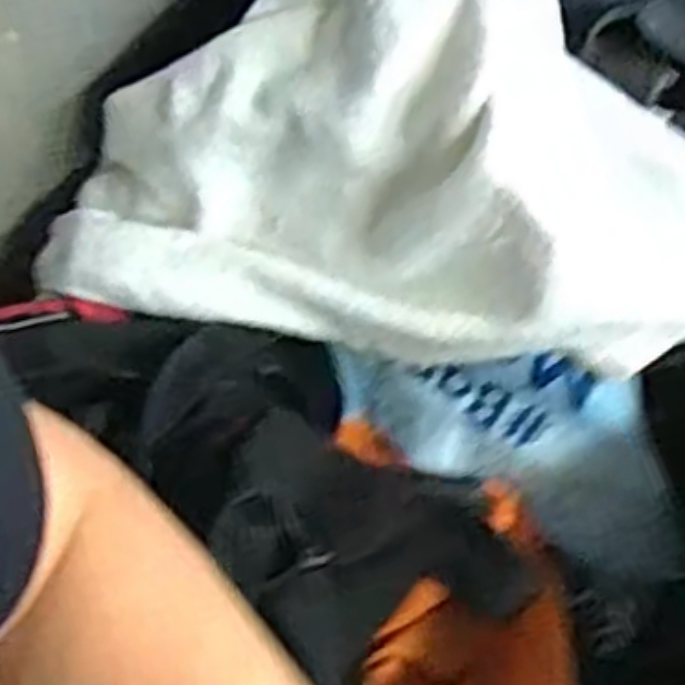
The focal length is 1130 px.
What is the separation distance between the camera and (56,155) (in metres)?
0.702

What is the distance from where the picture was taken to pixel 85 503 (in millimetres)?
348

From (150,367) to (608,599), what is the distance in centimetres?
26.1

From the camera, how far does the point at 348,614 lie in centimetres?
54.8

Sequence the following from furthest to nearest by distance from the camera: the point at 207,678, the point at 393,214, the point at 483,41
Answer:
the point at 393,214 > the point at 483,41 > the point at 207,678

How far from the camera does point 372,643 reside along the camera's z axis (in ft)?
1.805

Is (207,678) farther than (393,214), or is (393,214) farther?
(393,214)

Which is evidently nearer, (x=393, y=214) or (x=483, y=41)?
(x=483, y=41)

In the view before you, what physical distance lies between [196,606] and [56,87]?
0.396 m

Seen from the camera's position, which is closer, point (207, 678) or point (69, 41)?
point (207, 678)

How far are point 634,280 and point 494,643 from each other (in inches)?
7.08

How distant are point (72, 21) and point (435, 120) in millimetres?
220

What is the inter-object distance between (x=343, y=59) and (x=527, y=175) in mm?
106

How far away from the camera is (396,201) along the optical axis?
57.6 cm

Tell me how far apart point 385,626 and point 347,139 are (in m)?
0.237

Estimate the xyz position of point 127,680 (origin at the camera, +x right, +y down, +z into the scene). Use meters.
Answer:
(-0.061, 0.095, 0.332)

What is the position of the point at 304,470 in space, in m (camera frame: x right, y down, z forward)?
(-0.017, 0.055, 0.504)

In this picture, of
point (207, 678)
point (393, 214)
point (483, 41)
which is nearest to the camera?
point (207, 678)

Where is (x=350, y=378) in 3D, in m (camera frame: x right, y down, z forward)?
(0.004, 0.019, 0.635)

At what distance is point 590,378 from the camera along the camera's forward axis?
573 mm

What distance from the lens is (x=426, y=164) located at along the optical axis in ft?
1.832

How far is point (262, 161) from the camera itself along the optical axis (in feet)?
1.978

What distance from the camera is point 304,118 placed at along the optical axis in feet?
1.866
